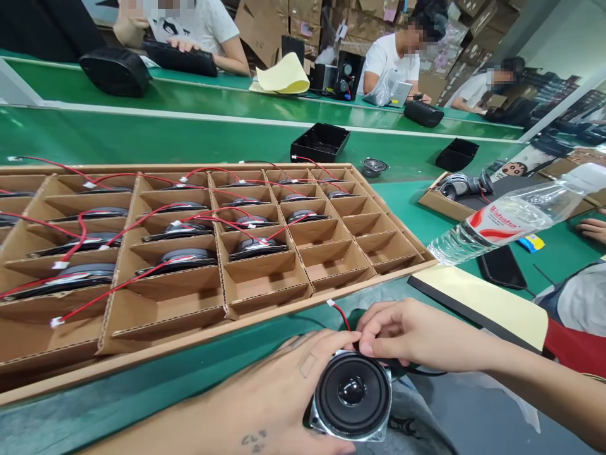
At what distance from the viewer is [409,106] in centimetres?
103.9

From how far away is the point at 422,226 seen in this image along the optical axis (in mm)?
375

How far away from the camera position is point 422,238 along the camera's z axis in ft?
1.186

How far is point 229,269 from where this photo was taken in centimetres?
21.9

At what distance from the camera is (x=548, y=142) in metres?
0.351

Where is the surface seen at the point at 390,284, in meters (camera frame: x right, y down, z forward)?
(0.129, 0.111, 0.268)

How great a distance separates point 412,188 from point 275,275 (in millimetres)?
431

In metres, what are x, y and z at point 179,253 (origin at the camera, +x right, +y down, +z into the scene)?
(-0.128, 0.037, 0.242)

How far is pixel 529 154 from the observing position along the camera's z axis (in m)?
0.393

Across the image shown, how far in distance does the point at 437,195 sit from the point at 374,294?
0.998ft

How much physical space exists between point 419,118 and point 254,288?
4.364ft

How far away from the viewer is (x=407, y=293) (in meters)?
0.257

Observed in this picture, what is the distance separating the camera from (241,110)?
1.407 meters

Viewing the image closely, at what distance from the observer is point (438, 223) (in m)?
0.376

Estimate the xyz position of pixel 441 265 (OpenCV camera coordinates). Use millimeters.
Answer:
(235, 87, 293)
